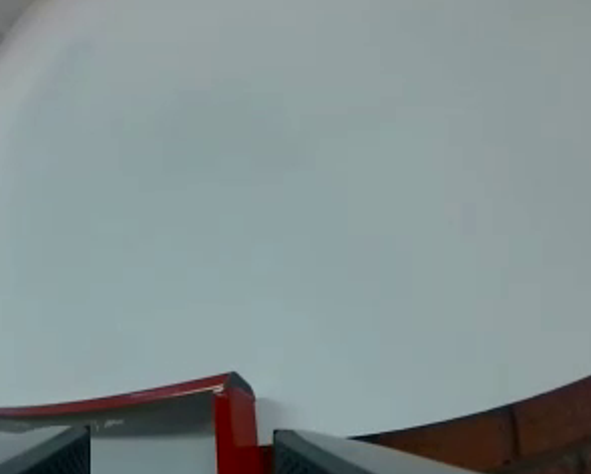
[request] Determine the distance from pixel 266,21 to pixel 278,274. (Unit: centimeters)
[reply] 22.0 centimetres
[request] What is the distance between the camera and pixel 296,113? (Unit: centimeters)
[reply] 19.8 centimetres
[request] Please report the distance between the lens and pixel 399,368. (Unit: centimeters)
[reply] 13.5 centimetres
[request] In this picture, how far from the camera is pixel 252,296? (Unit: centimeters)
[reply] 16.4 centimetres
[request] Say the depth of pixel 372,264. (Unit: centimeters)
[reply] 15.5 centimetres
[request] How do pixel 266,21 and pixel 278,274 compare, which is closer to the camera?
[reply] pixel 278,274
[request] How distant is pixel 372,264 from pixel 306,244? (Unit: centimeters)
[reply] 3.5 centimetres
